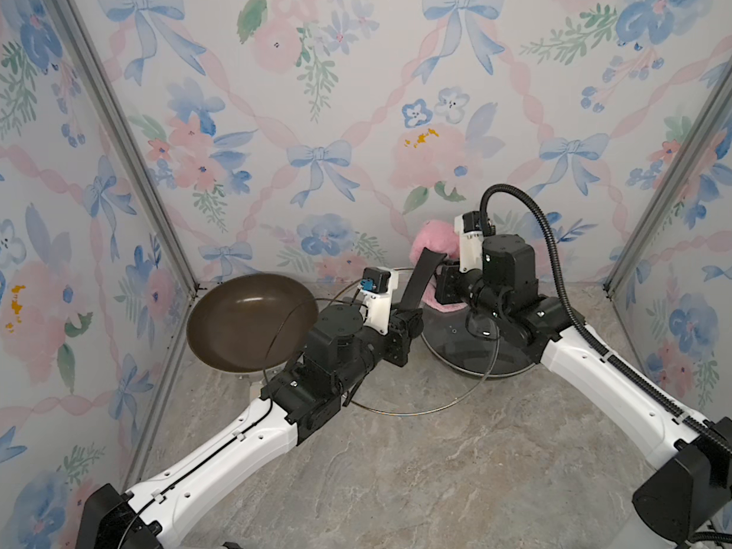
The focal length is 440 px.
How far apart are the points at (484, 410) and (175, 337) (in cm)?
82.1
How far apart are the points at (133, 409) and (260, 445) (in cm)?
65.9
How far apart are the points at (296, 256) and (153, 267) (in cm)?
35.3
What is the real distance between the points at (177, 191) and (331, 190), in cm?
36.2
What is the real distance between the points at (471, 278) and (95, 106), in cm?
79.3
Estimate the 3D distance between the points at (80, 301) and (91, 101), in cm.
38.7
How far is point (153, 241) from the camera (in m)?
1.085
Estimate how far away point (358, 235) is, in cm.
115.3
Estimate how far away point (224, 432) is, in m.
0.494
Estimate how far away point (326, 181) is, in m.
1.031
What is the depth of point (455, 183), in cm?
103.8
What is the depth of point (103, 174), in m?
0.886
